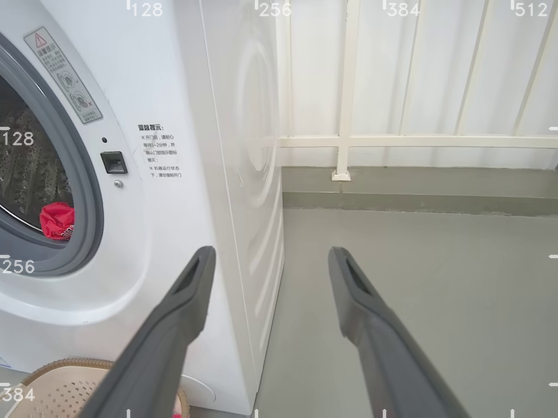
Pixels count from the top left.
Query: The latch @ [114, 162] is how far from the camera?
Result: 28.3 cm
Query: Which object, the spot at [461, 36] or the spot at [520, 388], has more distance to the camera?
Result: The spot at [461, 36]
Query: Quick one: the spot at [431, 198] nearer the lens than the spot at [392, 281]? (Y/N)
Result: N
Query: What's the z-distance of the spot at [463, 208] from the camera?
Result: 109.5 cm
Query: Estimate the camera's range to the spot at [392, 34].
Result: 110.7 cm
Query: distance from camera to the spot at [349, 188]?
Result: 118.4 cm
